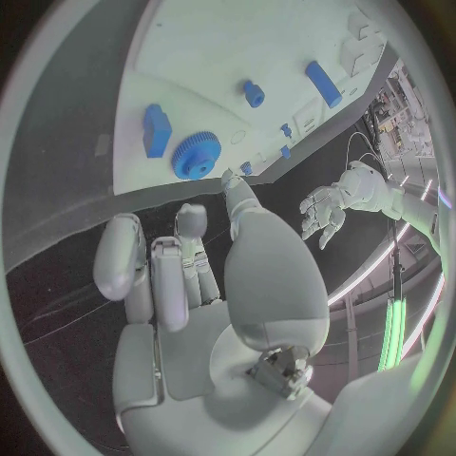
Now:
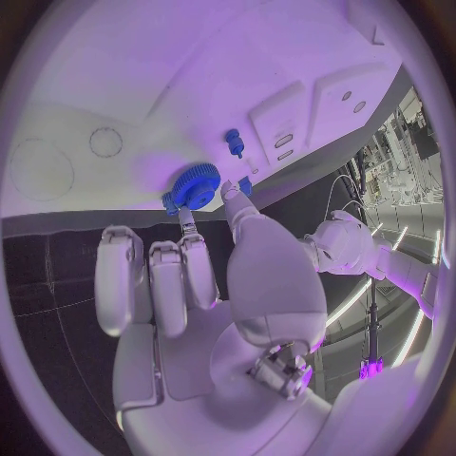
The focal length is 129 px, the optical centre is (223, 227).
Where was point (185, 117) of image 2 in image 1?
[271, 123]
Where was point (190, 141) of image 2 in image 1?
[268, 132]
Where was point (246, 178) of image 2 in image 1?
[285, 146]
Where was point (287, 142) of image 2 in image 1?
[311, 122]
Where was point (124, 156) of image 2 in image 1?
[241, 142]
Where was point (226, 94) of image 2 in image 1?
[287, 112]
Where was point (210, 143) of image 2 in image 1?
[275, 132]
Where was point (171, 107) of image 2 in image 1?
[268, 120]
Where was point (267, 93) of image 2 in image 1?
[302, 106]
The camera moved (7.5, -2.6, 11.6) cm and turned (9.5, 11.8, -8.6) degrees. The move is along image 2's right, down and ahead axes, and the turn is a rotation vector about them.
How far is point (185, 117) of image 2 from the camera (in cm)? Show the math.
Same point in image 1: (271, 123)
Lens distortion: too large to triangulate
Depth ≈ 7.2 cm
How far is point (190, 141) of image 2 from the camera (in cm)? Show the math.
Same point in image 1: (268, 132)
Lens distortion: too large to triangulate
Depth ≈ 9.4 cm
